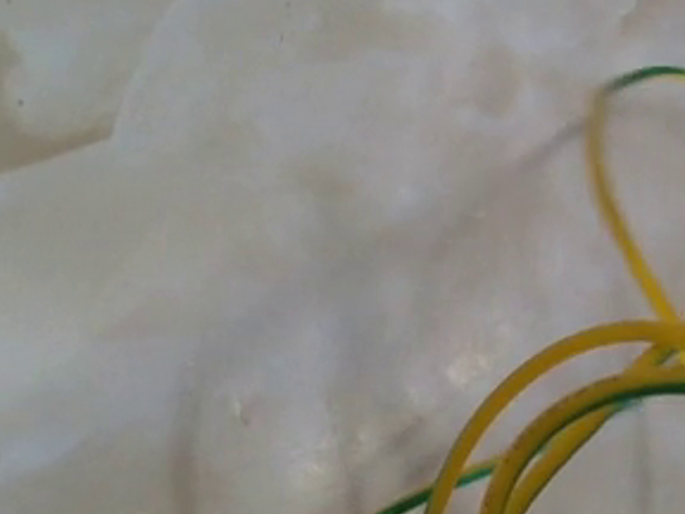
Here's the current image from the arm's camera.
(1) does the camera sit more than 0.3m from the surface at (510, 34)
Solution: Nope.
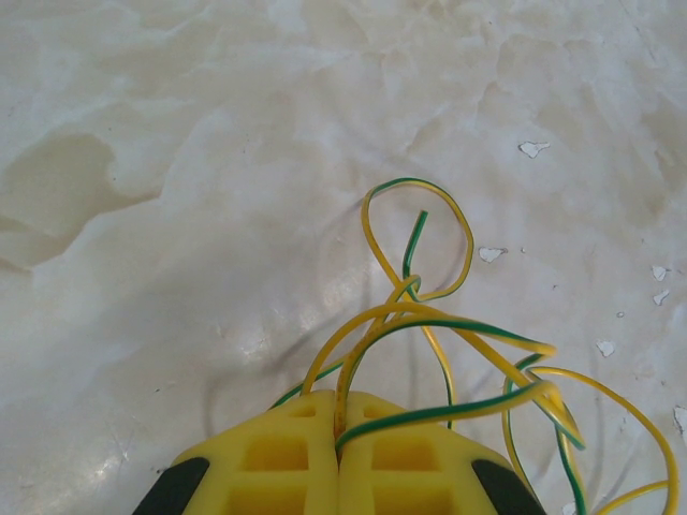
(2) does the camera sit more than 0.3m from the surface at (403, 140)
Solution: Nope.
